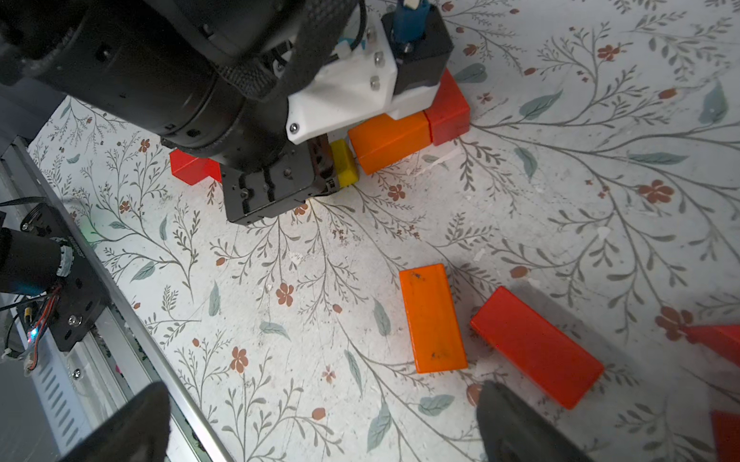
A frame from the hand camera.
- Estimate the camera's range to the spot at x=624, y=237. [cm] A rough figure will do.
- around 23 cm
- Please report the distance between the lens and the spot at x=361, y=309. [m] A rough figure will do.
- around 0.25 m
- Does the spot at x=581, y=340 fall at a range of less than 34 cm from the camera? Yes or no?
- yes
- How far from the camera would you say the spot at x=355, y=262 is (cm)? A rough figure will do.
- around 26 cm
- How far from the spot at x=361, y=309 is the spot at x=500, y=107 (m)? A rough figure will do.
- around 0.19 m
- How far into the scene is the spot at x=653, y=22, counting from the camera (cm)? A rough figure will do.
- around 26 cm
